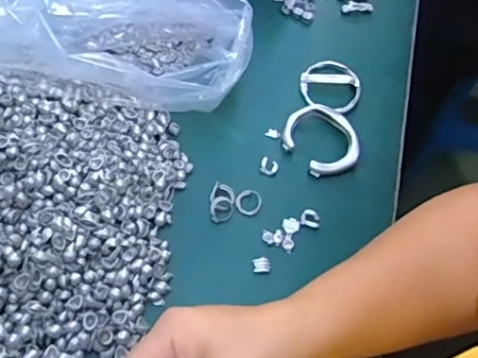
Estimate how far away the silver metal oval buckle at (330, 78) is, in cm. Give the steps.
Endpoints: (299, 86), (361, 86)
Physical size ≈ 6.2 cm
Size in the image = 361 - 299 = 62 px
Focal length ≈ 540 px
Depth = focal length × physical size / size in the image = 540 × 6.2 / 62 = 54.0 cm
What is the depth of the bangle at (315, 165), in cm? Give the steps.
Endpoints: (281, 141), (359, 141)
Physical size ≈ 7.3 cm
Size in the image = 359 - 281 = 78 px
Depth = focal length × physical size / size in the image = 540 × 7.3 / 78 = 50.5 cm
